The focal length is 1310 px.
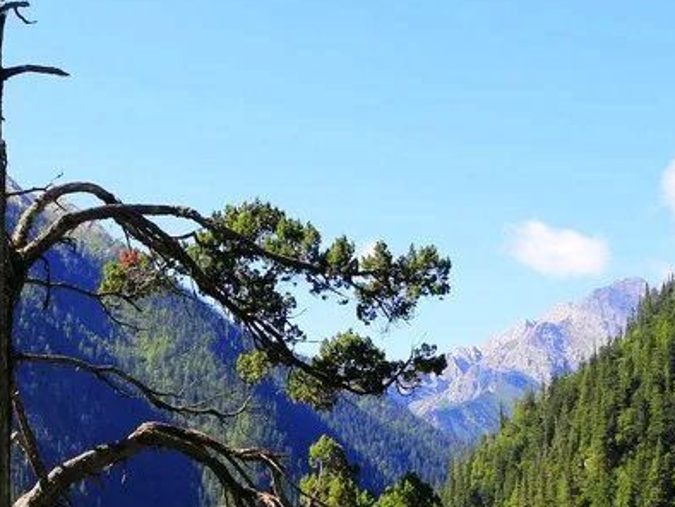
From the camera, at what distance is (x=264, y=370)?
9.83 meters

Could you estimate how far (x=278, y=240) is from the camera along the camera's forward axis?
9.53 metres

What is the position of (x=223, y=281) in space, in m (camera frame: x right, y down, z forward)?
(-0.81, 0.20, 9.27)

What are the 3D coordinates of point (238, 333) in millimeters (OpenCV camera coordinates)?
(-752, 606, 9911)

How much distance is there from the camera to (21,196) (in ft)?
28.7

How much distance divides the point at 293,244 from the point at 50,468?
2.40 meters

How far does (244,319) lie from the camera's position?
9.32 m

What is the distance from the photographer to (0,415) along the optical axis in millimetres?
8211

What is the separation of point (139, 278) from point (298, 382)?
1.39m

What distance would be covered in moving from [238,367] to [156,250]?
1613 millimetres

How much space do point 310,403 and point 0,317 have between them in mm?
2478

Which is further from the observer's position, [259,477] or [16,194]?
[259,477]

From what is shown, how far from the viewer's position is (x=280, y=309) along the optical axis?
31.0ft

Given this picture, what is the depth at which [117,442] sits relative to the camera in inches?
324

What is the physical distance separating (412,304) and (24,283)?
9.41 feet

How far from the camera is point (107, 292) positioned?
9.42 m

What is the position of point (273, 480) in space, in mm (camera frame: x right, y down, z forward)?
(-442, 1560, 8903)

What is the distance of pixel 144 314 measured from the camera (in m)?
9.25

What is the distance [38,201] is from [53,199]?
102mm
